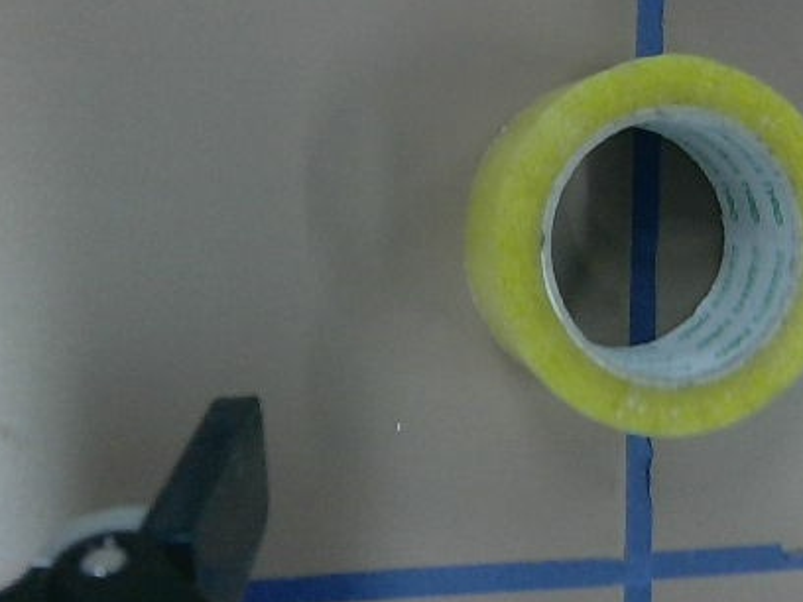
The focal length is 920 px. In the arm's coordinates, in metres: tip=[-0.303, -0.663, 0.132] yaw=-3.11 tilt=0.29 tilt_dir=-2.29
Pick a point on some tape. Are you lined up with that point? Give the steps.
Tape: pixel (717, 366)
Going straight down, the gripper lands at: (427, 316)
Error right in the picture ≈ 0.081 m
Error up in the picture ≈ -0.013 m
Picture right, in the arm's axes = (cos(yaw), sin(yaw)) = (cos(-3.11), sin(-3.11)) = (-1.000, -0.032)
Picture up, in the arm's axes = (-sin(yaw), cos(yaw)) = (0.032, -1.000)
Move = error right · picture right + error up · picture up = 0.081 · (-1.000, -0.032) + (-0.013) · (0.032, -1.000) = (-0.081, 0.010) m
New position = tip + move = (-0.303, -0.663) + (-0.081, 0.010) = (-0.384, -0.653) m
Length of the move = √((-0.081)² + 0.010²) = 0.082 m
Lined up (within 0.02 m)? 0.082 ≥ 0.02, so no
